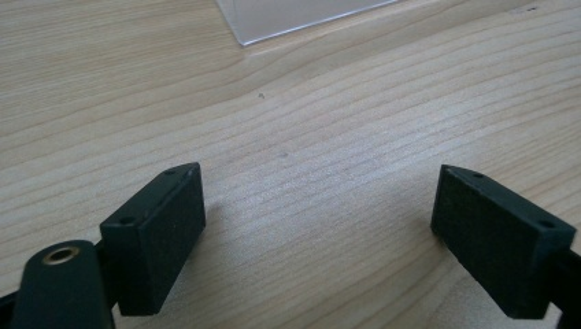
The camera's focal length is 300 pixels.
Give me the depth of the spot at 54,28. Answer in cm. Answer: 14.9
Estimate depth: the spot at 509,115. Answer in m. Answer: 0.124
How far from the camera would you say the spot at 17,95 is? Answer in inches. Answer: 5.0
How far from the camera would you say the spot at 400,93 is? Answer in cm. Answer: 12.9
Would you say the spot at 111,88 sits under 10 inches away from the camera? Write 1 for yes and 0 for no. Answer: 1
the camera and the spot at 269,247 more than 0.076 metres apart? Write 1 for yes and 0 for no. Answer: 1
